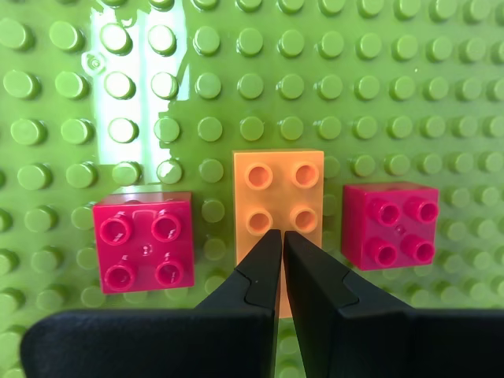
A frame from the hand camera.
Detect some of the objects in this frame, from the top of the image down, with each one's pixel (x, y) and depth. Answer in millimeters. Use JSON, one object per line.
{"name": "green studded baseplate", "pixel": [97, 97], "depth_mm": 113}
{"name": "orange toy brick", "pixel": [282, 190], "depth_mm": 113}
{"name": "magenta toy brick", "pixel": [391, 224], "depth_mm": 118}
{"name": "magenta toy brick", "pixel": [144, 242], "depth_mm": 108}

